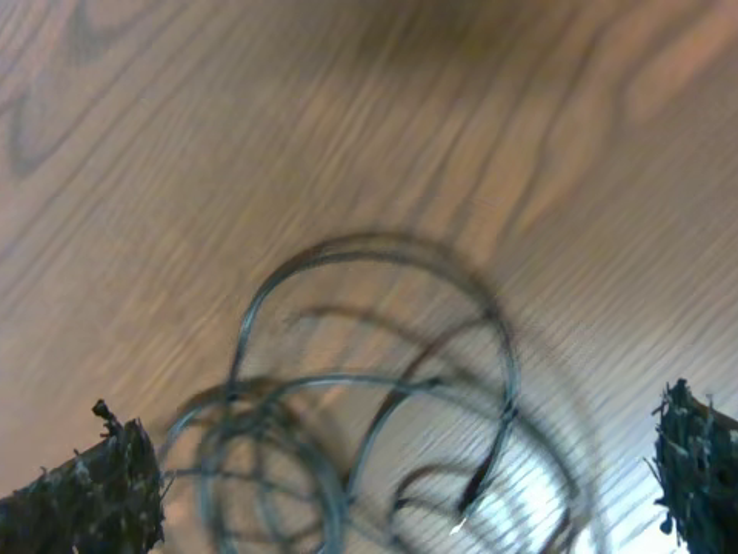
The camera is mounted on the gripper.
The z-distance from the camera to pixel [561, 496] is twenty-four centimetres.
From the viewpoint of this photo, pixel [620, 411] is twenty-three centimetres away.
For pixel [526, 453] versus pixel [202, 314], the deeper object is pixel [202, 314].
In this image, the depth of pixel [609, 143] is roughly twenty-two centimetres.
From the viewpoint of this photo, pixel [243, 340] is thirty centimetres away.
The depth of pixel [592, 457] is twenty-three centimetres.
